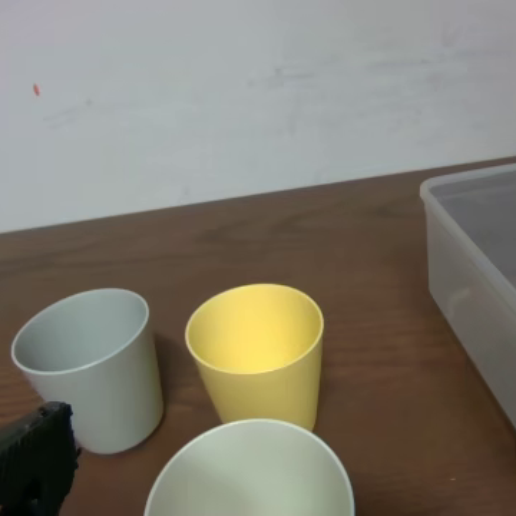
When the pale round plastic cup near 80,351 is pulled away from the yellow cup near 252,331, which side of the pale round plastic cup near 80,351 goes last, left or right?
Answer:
Right
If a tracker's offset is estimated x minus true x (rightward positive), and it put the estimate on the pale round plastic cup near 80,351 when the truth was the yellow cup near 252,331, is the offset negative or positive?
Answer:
Negative
